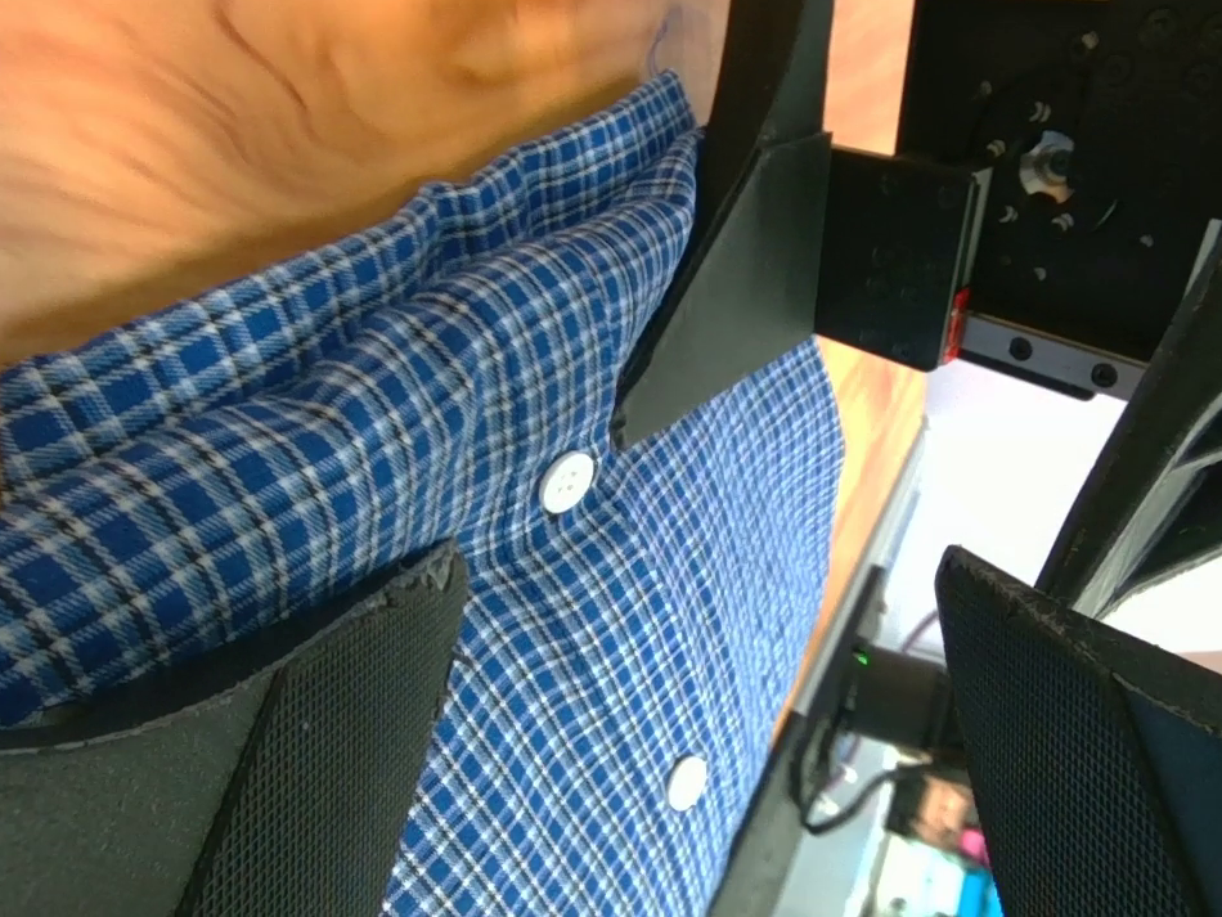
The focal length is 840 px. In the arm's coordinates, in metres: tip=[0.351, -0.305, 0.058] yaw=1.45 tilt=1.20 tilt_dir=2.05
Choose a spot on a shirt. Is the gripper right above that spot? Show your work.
Shirt: pixel (502, 473)
Spot straight below the gripper: (530, 533)
Error right in the picture ~ -0.011 m
Error up in the picture ~ 0.016 m
Picture right, in the arm's axes = (cos(yaw), sin(yaw)) = (cos(1.45), sin(1.45)) = (0.121, 0.993)
Picture up, in the arm's axes = (-sin(yaw), cos(yaw)) = (-0.993, 0.121)
Move = error right * picture right + error up * picture up = -0.011 * (0.121, 0.993) + 0.016 * (-0.993, 0.121) = (-0.017, -0.009) m
Target = tip + move = (0.351, -0.305) + (-0.017, -0.009) = (0.334, -0.314) m
Distance to move = sqrt((-0.017)**2 + (-0.009)**2) = 0.019 m
Lined up (within 0.02 m)? 0.019 < 0.02, so yes
